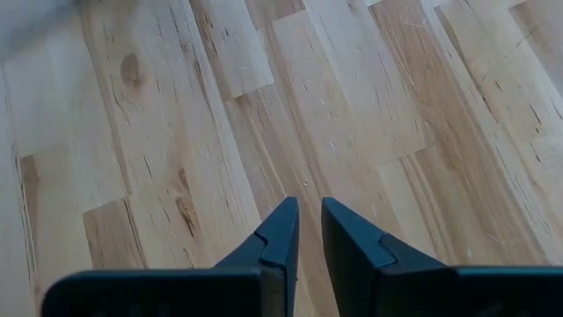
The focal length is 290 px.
Question: Estimate how far from the lens pixel (x=67, y=242) is. Round it.
Answer: 21 centimeters.

Question: distance camera pixel (x=3, y=280)
Round it.
Answer: 21 centimeters.

Question: Pixel (x=211, y=185) is how far from pixel (x=201, y=228)? Round it.
Answer: 3 centimeters.

Question: What's the distance from my viewpoint to pixel (x=201, y=228)? Round it.
Answer: 20 centimeters.

Question: Give the 3D distance separating pixel (x=67, y=242) and pixel (x=210, y=141). Round it.
Answer: 13 centimeters.

